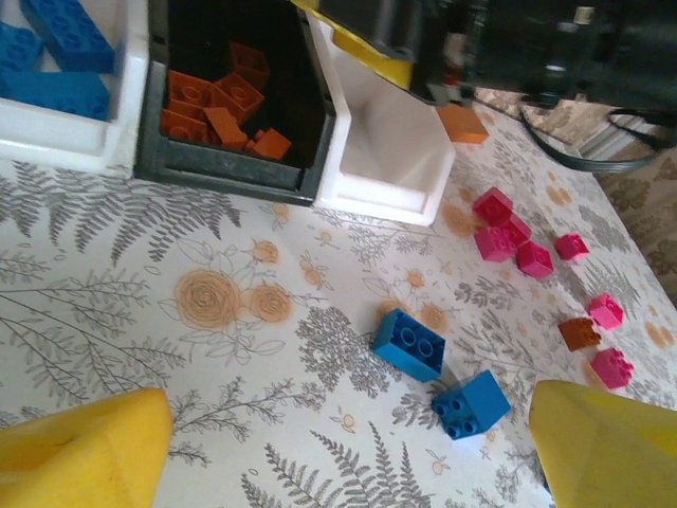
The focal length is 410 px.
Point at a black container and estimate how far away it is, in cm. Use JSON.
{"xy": [191, 32], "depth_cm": 34.0}
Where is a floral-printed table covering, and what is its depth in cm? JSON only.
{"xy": [238, 304], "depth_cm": 26.1}
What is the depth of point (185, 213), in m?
0.27
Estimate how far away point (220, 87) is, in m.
0.32
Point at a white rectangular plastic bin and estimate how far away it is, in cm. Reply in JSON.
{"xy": [36, 134], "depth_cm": 20.8}
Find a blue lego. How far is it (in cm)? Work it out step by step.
Pixel: (409, 346)
Endpoints: (380, 327), (441, 366)
Apparent span = sqrt((441 - 380)**2 + (366 - 327)**2) = 72 px
Real span ~ 5.2 cm
Distance from the camera = focal length * real span / apparent span = 410 * 5.2 / 72 = 29.6 cm
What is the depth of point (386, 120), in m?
0.42
